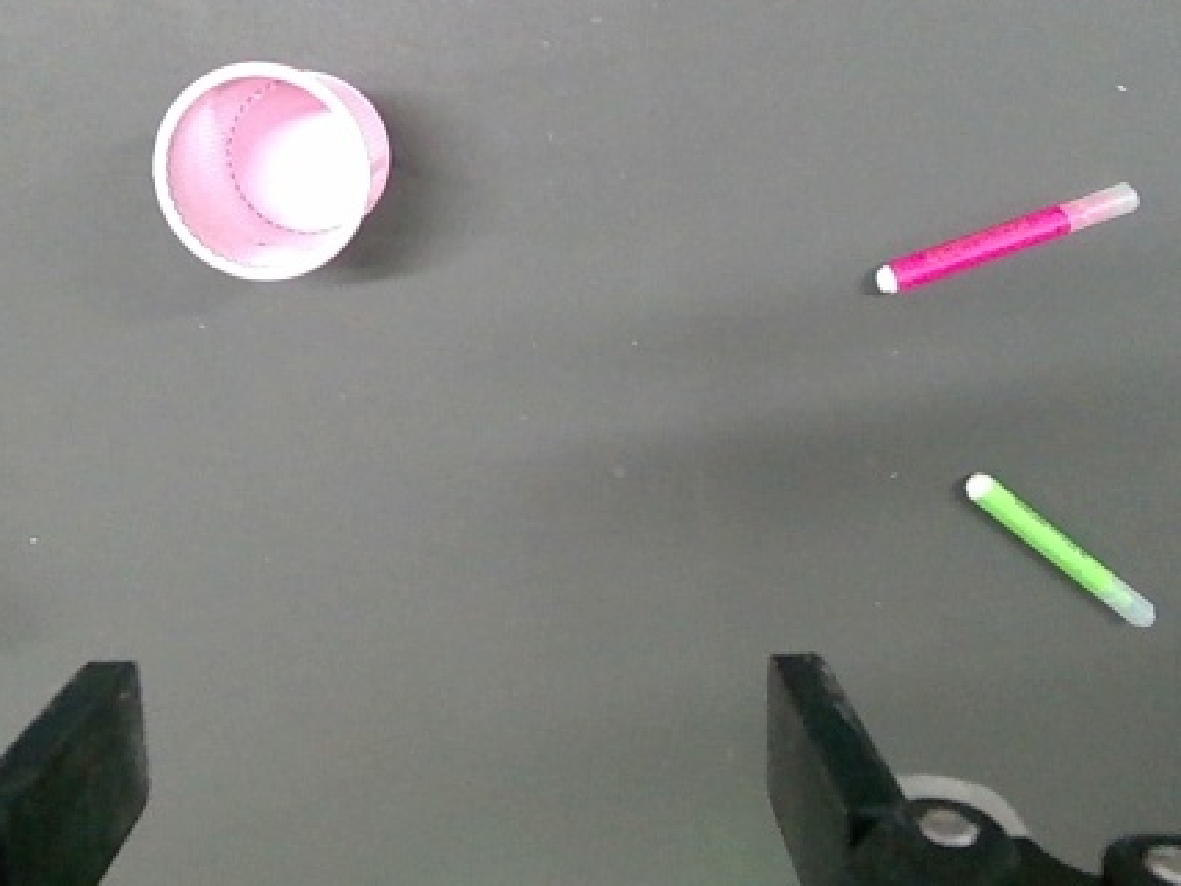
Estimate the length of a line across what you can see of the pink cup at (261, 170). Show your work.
True size ~ 9.3 cm
Edges: (156, 150), (378, 194)
Size in the image = sqrt((378 - 156)**2 + (194 - 150)**2) = 226 px
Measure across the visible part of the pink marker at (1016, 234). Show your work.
True size ~ 13.7 cm
Edges: (876, 283), (1134, 195)
Size in the image = sqrt((1134 - 876)**2 + (283 - 195)**2) = 273 px
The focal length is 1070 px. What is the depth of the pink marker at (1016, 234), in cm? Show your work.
Depth = focal length * true size / size in the image = 1070 * 13.7 / 273 = 53.7 cm
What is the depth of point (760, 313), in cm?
55.5
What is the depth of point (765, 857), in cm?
63.3
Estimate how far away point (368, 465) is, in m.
0.575
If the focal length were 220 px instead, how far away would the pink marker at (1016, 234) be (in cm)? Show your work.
Depth = focal length * true size / size in the image = 220 * 13.7 / 273 = 11.0 cm
